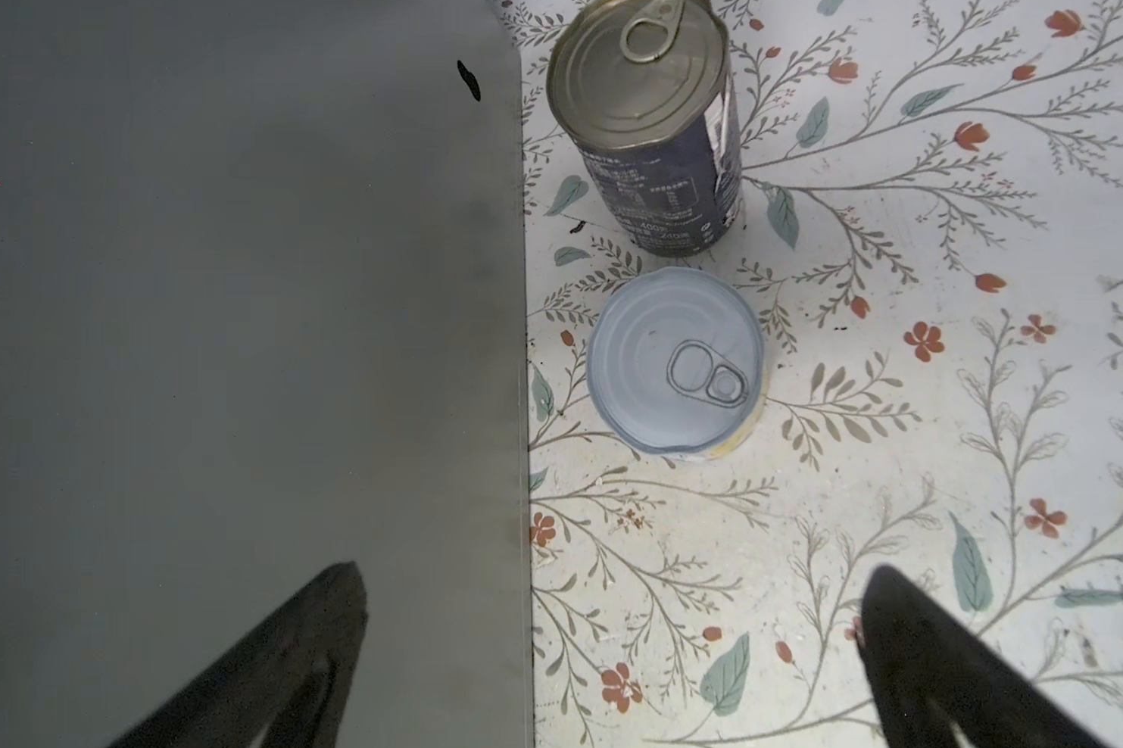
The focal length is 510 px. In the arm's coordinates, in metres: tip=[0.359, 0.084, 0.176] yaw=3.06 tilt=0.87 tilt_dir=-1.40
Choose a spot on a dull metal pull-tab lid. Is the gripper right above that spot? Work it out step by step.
Dull metal pull-tab lid: at (650, 129)
Spot straight below the gripper: (706, 542)
Offset right in the image ≈ 0.002 m
Offset up in the image ≈ 0.141 m
Image right, in the arm's axes = (cos(yaw), sin(yaw)) = (cos(3.06), sin(3.06)) = (-0.997, 0.082)
Image up, in the arm's axes = (-sin(yaw), cos(yaw)) = (-0.082, -0.997)
Move = offset right × image right + offset up × image up = 0.002 × (-0.997, 0.082) + 0.141 × (-0.082, -0.997) = (-0.014, -0.140) m
New position = tip + move = (0.359, 0.084) + (-0.014, -0.140) = (0.345, -0.056) m
Distance to move = √((-0.014)² + (-0.140)²) = 0.141 m
Lined up (within 0.02 m)? 0.141 ≥ 0.02, so no
